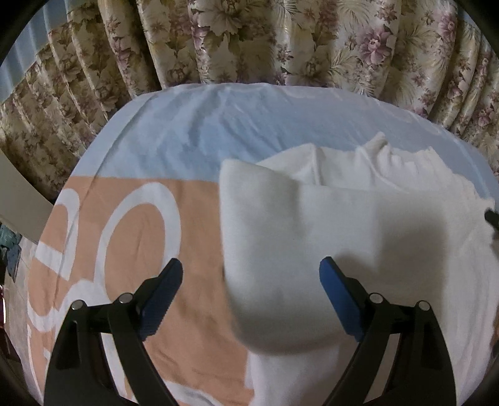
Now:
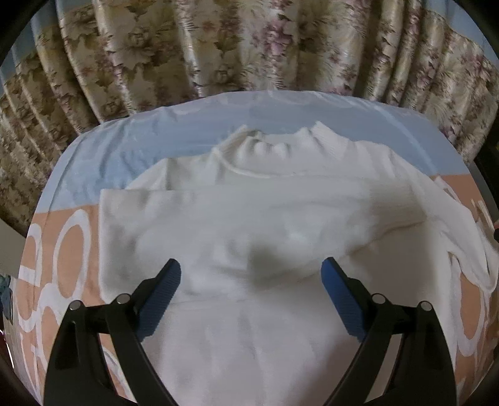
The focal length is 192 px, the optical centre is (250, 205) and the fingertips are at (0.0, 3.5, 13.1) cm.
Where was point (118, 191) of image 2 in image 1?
[255, 168]
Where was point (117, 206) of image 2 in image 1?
[254, 189]
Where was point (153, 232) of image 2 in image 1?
[319, 232]
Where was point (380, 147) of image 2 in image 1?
[469, 184]
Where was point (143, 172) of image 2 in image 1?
[276, 152]
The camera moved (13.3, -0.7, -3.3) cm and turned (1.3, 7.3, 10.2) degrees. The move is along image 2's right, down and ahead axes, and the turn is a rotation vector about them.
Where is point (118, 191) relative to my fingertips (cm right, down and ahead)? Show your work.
Match in image 1: (255, 168)
Lens distortion: too large to triangulate
Depth by eye ≈ 18.8 cm
Right of the camera ≈ -15.5 cm
Down from the camera ≈ -1.6 cm
From the fingertips = (right, down, depth) - fingertips = (-15.5, -1.6, 18.8) - (0.0, 3.5, 13.1) = (-15.5, -5.1, 5.7) cm
Between the fingers? no
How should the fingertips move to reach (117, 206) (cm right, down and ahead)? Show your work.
Match in image 1: (254, 189)
Lens distortion: too large to triangulate
Depth by eye ≈ 18.1 cm
Right of the camera ≈ -15.2 cm
Down from the camera ≈ 0.1 cm
From the fingertips = (right, down, depth) - fingertips = (-15.2, 0.1, 18.1) - (0.0, 3.5, 13.1) = (-15.2, -3.4, 5.0) cm
Between the fingers? no
